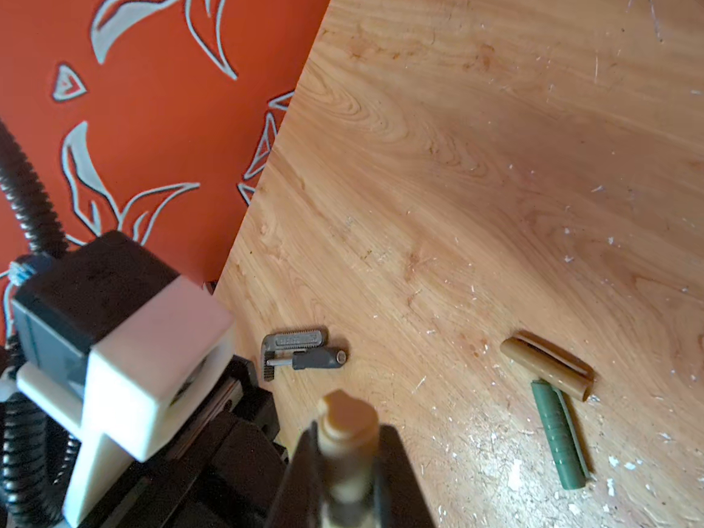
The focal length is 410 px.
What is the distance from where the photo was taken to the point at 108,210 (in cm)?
57.4

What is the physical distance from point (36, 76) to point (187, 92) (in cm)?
16.7

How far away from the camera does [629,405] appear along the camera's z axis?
0.25 m

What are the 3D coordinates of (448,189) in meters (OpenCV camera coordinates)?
(0.085, -0.063, 0.355)

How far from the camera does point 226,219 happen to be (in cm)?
68.1

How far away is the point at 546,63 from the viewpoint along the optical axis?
29.6cm

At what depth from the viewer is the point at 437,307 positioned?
0.35 meters

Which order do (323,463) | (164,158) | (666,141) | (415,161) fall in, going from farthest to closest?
(164,158) > (415,161) > (666,141) > (323,463)

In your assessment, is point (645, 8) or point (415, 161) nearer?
point (645, 8)

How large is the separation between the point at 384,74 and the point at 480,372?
0.979 ft

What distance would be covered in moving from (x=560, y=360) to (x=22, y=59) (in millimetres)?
597

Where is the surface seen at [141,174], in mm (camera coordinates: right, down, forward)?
(-299, -122, 571)

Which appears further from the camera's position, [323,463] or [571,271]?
[571,271]

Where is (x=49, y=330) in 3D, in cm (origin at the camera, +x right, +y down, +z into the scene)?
(-7.1, 1.4, 9.7)

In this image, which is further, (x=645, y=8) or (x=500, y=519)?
(x=500, y=519)

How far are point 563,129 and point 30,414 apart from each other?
32.2 centimetres

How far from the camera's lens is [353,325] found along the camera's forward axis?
0.43m

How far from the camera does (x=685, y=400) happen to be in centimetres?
23.0

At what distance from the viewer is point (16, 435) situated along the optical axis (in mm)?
126

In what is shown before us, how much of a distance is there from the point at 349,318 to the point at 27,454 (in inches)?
12.64

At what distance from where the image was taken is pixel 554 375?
0.27 meters

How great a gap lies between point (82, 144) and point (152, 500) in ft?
1.68

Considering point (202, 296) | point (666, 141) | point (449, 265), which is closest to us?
point (202, 296)
